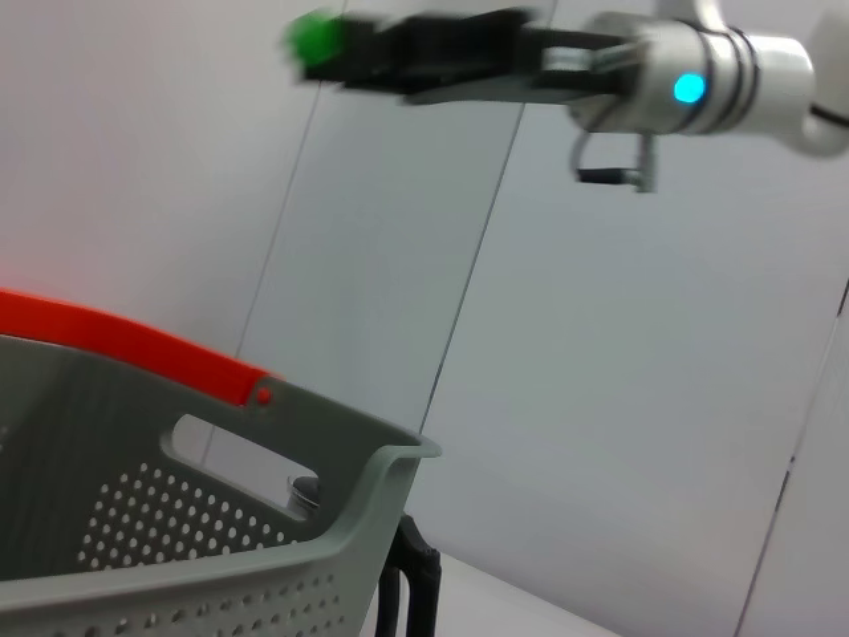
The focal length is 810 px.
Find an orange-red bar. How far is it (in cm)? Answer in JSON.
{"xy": [133, 348], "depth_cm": 46.7}
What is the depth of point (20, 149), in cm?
43.0
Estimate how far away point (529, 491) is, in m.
0.915
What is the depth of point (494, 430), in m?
0.933
